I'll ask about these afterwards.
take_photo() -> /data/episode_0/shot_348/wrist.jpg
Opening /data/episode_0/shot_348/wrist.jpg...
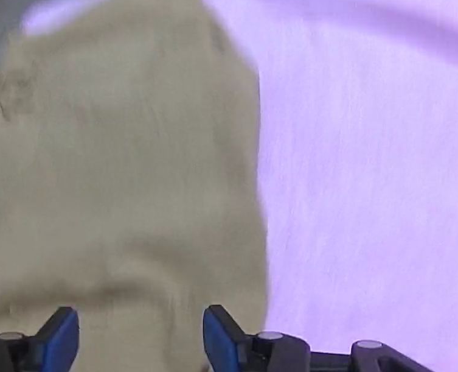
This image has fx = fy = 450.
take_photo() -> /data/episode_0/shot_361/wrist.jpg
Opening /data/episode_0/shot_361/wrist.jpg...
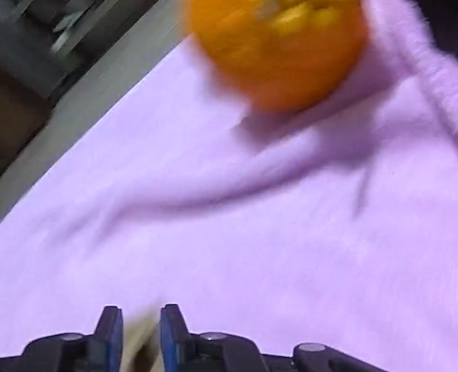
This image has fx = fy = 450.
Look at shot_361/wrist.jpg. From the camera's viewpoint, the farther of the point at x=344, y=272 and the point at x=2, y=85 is the point at x=2, y=85.
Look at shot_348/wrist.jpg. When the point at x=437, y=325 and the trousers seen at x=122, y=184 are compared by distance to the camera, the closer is the point at x=437, y=325.
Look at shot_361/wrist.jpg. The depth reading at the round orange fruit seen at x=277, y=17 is 18.5 cm.
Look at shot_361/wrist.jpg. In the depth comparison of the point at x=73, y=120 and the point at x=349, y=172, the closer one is the point at x=349, y=172.
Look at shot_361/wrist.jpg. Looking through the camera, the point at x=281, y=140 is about 24.0 cm away.
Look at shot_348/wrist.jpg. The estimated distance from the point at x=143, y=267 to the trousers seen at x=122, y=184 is 5.9 cm.
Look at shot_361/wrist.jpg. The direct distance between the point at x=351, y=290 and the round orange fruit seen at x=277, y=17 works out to 11.7 cm.
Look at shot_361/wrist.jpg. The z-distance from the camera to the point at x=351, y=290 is 17.3 cm.
